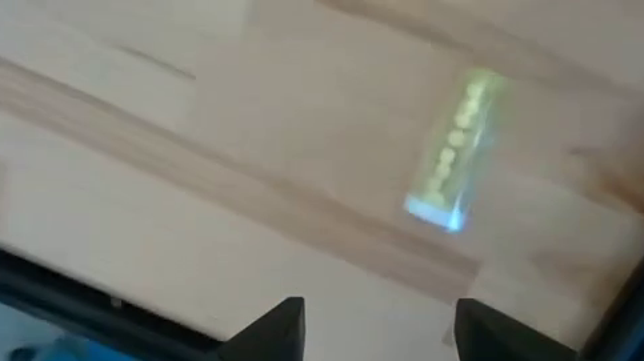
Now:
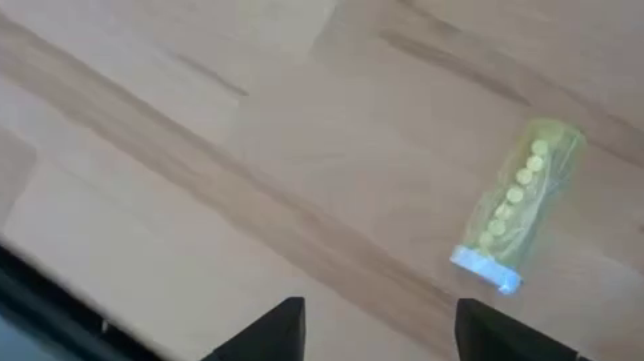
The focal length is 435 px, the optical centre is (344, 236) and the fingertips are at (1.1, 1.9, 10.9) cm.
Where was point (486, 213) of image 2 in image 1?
[432, 161]
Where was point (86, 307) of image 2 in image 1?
[92, 289]
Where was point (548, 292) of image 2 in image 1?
[493, 219]
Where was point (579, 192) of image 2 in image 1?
[512, 126]
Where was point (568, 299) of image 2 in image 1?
[510, 222]
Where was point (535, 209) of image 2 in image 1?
[474, 149]
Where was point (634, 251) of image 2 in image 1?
[565, 172]
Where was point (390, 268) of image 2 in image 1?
[354, 220]
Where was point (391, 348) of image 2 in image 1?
[367, 286]
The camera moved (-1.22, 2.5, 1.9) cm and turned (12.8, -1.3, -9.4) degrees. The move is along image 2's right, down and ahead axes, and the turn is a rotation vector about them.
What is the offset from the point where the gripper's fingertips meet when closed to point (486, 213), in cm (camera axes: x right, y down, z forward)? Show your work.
Match in image 1: (432, 161)
Lens distortion: small
Without the rotation = (432, 161) rotated by (-12.8, 1.3, 9.4) degrees = (445, 274)
Shift in y = 274 - 213 = 61 px
Pixels from centre = 274 - 236 = 38 px
Depth = (focal length * move down - pixels from centre * move ahead) / shift = (435 * 2.5 - 38 * 1.9) / 61 = (1087.5 - 72.2) / 61 = 1015.3 / 61 = 16.6 cm
Right of the camera = (x - centre x) * depth / focal length = (486 - 344) * 16.6 / 435 = 5.4 cm
Down from the camera = (y - centre y) * depth / focal length = (213 - 236) * 16.6 / 435 = -0.9 cm
Offset = (right, down, depth) - fingertips = (5.4, -0.9, 16.6) - (1.1, 1.9, 10.9) = (4.3, -2.8, 5.7) cm
If I closed now, would that point be between the fingertips? no
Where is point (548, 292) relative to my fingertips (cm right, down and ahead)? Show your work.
Match in image 1: (493, 219)
Lens distortion: small
Without the rotation = (493, 219) rotated by (-12.8, 1.3, 9.4) degrees = (500, 343)
Shift in y = 343 - 292 = 51 px
Pixels from centre = 343 - 236 = 107 px
Depth = (focal length * move down - pixels from centre * move ahead) / shift = (435 * 2.5 - 107 * 1.9) / 51 = (1087.5 - 203.3) / 51 = 884.2 / 51 = 17.3 cm
Right of the camera = (x - centre x) * depth / focal length = (548 - 344) * 17.3 / 435 = 8.1 cm
Down from the camera = (y - centre y) * depth / focal length = (292 - 236) * 17.3 / 435 = 2.2 cm
Offset = (right, down, depth) - fingertips = (8.1, 2.2, 17.3) - (1.1, 1.9, 10.9) = (7.0, 0.3, 6.4) cm
If I closed now, would that point be between the fingertips? no
